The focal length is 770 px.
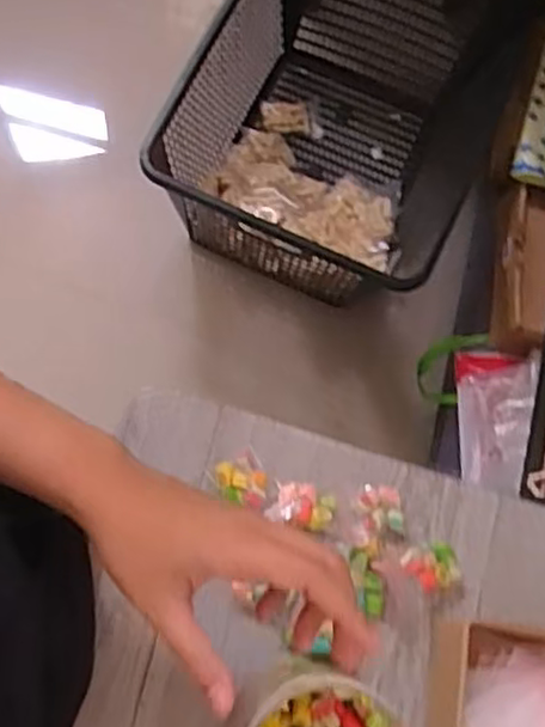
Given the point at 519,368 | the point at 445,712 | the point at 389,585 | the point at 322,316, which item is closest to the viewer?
the point at 445,712

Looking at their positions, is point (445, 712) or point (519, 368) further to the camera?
point (519, 368)

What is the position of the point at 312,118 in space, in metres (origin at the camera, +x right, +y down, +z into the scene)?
(0.075, -0.492, 1.529)

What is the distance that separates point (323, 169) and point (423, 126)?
0.218m

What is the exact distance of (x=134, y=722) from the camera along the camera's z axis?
0.479 meters

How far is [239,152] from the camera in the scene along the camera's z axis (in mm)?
1436

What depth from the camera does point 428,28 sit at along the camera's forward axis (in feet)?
4.772

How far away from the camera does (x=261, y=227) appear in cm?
108.9

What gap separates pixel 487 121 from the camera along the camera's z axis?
1.401m

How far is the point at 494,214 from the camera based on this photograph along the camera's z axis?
52.68 inches

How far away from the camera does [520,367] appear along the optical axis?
48.29 inches

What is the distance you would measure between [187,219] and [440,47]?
0.584 meters

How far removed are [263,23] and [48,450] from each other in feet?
4.203

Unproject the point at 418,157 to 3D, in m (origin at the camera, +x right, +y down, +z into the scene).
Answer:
(0.276, -0.405, 1.517)

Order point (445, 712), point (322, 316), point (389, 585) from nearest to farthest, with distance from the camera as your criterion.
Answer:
1. point (445, 712)
2. point (389, 585)
3. point (322, 316)

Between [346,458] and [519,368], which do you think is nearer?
[346,458]

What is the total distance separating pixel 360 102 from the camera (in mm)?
1560

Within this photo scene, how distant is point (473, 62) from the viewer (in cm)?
148.0

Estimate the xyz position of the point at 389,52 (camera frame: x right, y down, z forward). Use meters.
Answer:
(0.223, -0.614, 1.510)

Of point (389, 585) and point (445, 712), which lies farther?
point (389, 585)

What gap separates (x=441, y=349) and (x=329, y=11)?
0.698 metres

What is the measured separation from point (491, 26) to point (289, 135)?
1.331 ft

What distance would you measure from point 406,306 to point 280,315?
230 mm
